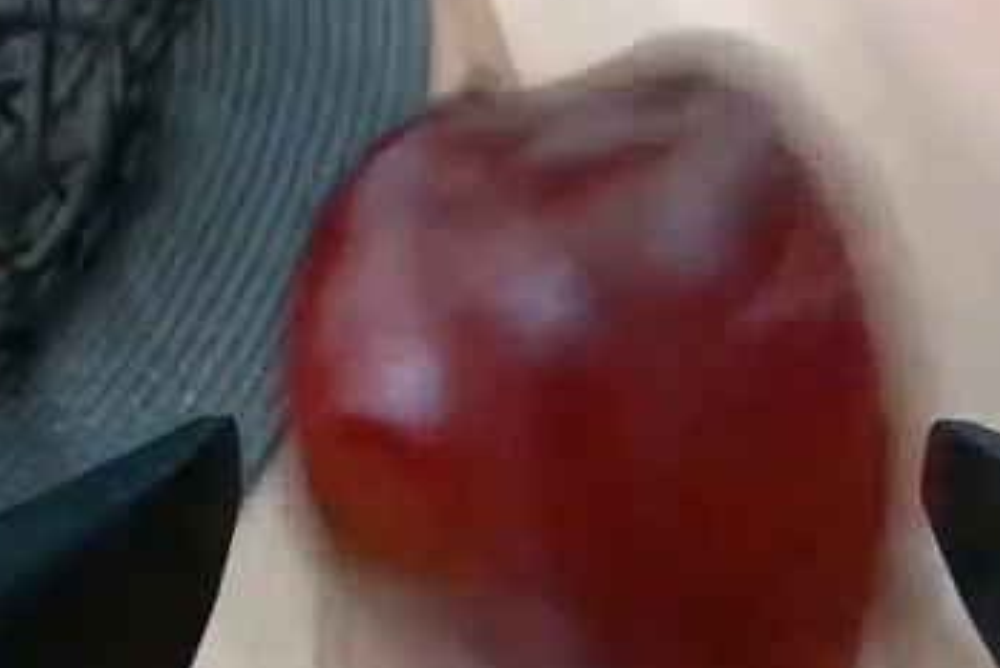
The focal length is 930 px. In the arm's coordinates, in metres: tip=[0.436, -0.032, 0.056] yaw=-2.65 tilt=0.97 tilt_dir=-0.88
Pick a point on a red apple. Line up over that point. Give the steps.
Red apple: at (588, 377)
Where the gripper would land: (590, 456)
Offset right in the picture: about 0.004 m
Offset up in the picture: about 0.000 m
Picture right, in the arm's axes = (cos(yaw), sin(yaw)) = (cos(-2.65), sin(-2.65)) = (-0.882, -0.472)
Picture up, in the arm's axes = (-sin(yaw), cos(yaw)) = (0.472, -0.882)
Move = offset right * picture right + offset up * picture up = 0.004 * (-0.882, -0.472) + 0.000 * (0.472, -0.882) = (-0.004, -0.002) m
Goal = tip + move = (0.436, -0.032) + (-0.004, -0.002) = (0.432, -0.034) m
Length of the move = sqrt((-0.004)^2 + (-0.002)^2) = 0.004 m
Lined up before the move (within 0.02 m)? 0.004 < 0.02, so yes
